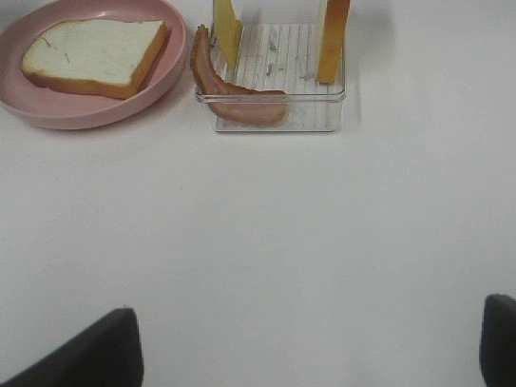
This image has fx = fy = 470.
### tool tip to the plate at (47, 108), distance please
44.1 centimeters

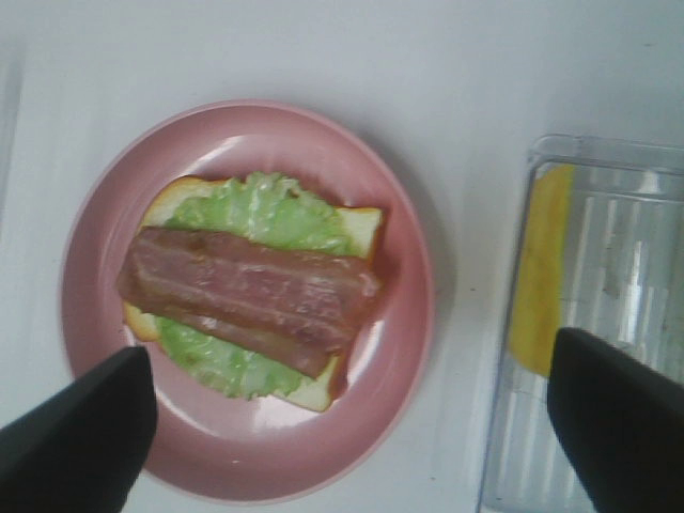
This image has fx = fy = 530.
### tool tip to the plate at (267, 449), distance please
20.1 centimeters

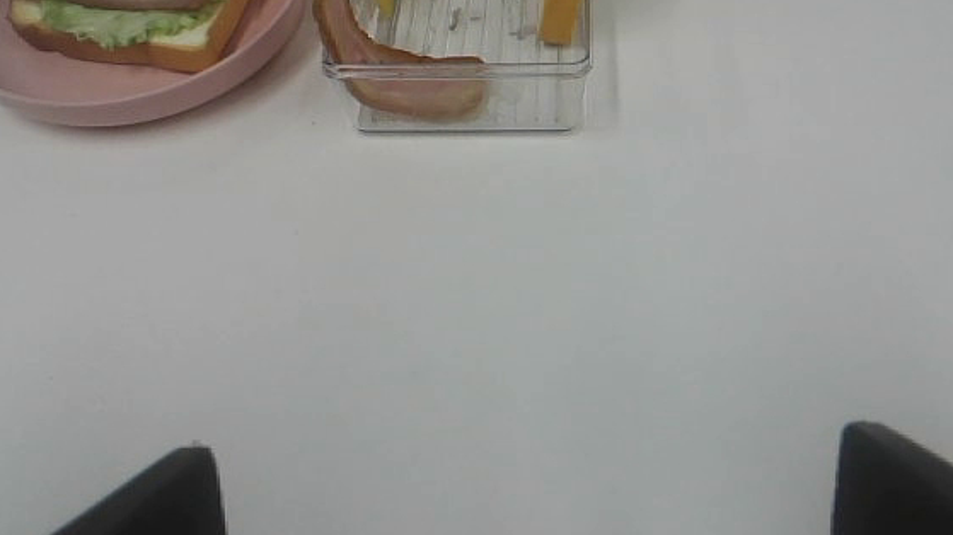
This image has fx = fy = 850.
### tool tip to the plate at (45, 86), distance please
44.8 centimeters

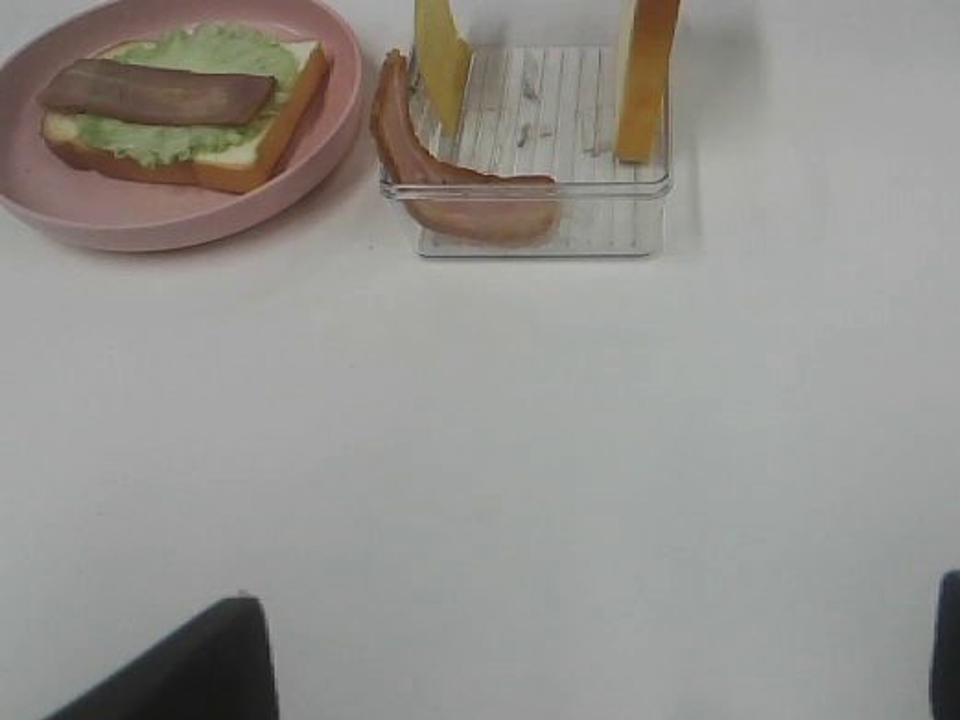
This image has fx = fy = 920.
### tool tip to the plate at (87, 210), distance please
44.4 centimeters

